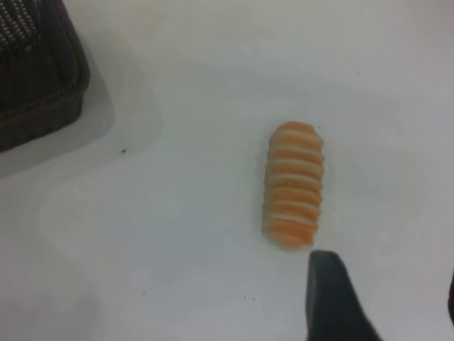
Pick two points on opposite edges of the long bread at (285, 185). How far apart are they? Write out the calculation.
Physical size ≈ 6.5 cm
Edge pixels: (263, 184), (322, 187)
Size in pixels = √((322 - 263)² + (187 - 184)²) = 59 px
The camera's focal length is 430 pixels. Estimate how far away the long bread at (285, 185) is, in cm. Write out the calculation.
Depth = focal length · physical size / size in pixels = 430 · 6.5 / 59 = 47.4 cm
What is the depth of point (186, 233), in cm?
49.1
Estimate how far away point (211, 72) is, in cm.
58.2
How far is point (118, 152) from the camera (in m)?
0.536
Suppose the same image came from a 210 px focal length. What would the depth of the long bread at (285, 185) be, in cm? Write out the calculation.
Depth = focal length · physical size / size in pixels = 210 · 6.5 / 59 = 23.1 cm
